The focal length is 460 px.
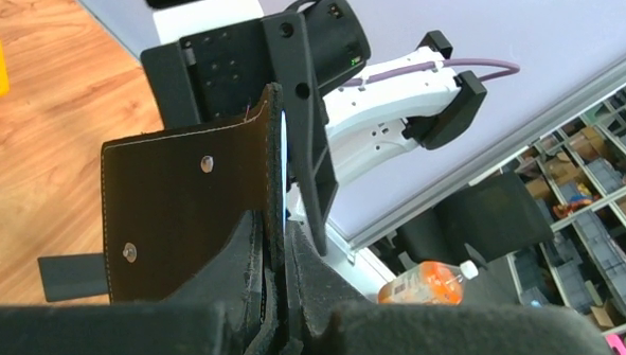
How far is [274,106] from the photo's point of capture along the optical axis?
0.14 m

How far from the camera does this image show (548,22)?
765 mm

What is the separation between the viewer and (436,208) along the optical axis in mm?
2910

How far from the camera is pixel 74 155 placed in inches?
23.35

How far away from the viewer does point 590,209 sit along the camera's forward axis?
493.9cm

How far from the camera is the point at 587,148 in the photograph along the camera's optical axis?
18.041 ft

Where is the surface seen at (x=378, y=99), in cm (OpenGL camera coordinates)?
(6.2, 7.5, -44.3)

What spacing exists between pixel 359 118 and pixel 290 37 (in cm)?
21.8

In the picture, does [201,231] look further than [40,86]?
No

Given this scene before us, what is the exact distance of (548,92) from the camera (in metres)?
0.82

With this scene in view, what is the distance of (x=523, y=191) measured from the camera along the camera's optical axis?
8.726ft

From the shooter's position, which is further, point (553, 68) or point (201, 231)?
point (553, 68)

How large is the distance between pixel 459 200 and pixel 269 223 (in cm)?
285.4

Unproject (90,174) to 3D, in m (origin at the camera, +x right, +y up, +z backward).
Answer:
(-0.301, 0.004, -0.596)

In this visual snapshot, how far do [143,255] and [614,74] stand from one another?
840mm

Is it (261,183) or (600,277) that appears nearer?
(261,183)

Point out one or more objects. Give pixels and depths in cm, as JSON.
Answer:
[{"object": "orange bottle", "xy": [421, 282], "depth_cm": 90.8}, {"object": "holder", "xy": [186, 212], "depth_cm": 16.7}]

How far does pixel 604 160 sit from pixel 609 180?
0.29 m
